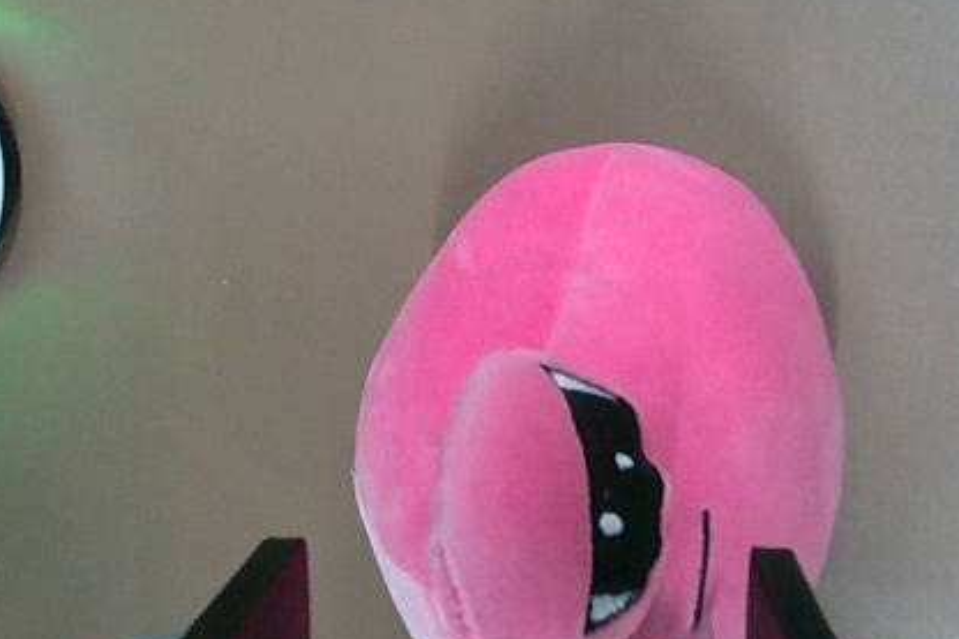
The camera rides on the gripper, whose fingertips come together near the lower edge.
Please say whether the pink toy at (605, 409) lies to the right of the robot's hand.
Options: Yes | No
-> Yes
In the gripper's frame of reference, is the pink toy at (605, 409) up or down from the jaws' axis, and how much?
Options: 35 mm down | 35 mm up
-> 35 mm up
